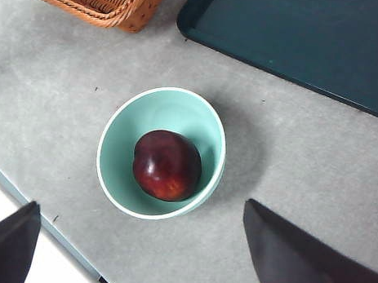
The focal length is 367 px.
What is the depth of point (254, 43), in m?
0.375
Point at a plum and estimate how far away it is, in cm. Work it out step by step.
Location: (167, 164)
Edges: (163, 200), (170, 131)
Apparent size = √((170 - 163)² + (200 - 131)²) = 69 px
Physical size ≈ 6.0 cm
Distance from the camera = focal length · physical size / apparent size = 367 · 6.0 / 69 = 31.9 cm
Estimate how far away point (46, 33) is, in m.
0.522
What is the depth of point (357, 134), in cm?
30.7
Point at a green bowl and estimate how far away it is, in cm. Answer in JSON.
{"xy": [120, 134], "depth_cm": 36.0}
